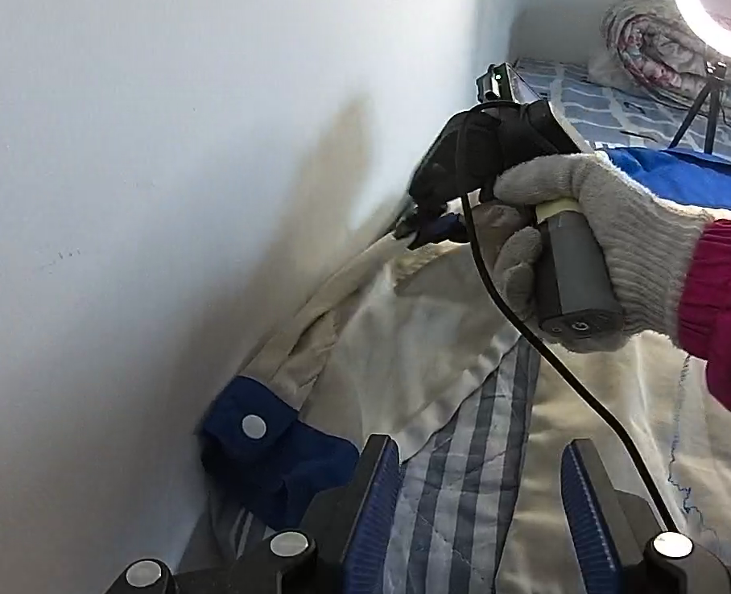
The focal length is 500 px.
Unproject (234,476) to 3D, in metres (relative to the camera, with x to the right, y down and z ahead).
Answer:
(-0.069, 0.088, 0.232)

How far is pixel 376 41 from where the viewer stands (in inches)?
15.72

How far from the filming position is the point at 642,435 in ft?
0.887

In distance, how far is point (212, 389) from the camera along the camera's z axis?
0.887 ft

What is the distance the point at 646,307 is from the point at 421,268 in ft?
0.778

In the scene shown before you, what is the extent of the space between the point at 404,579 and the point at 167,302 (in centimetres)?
18.0

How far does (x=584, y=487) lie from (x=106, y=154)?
0.191 m

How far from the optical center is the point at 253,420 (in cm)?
24.4

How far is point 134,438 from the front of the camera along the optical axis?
0.207 metres

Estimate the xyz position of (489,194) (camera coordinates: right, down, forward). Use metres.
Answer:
(0.071, -0.061, 0.279)

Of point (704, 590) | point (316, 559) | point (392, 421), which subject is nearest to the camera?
point (704, 590)

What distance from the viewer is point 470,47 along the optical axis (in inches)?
31.12

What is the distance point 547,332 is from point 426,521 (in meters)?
0.123

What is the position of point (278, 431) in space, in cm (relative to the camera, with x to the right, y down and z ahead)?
(-4.6, 6.6, 24.2)

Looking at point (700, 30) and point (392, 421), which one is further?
point (700, 30)

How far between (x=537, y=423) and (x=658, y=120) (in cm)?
105.9

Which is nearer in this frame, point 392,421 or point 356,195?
point 392,421

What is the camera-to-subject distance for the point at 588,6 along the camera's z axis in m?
1.416

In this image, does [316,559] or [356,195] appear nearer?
[316,559]

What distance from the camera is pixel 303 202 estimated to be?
1.136ft

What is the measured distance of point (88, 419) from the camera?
177 mm

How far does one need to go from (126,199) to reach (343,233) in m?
0.261

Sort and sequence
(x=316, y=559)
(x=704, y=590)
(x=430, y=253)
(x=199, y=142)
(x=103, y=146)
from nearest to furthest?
(x=704, y=590)
(x=316, y=559)
(x=103, y=146)
(x=199, y=142)
(x=430, y=253)
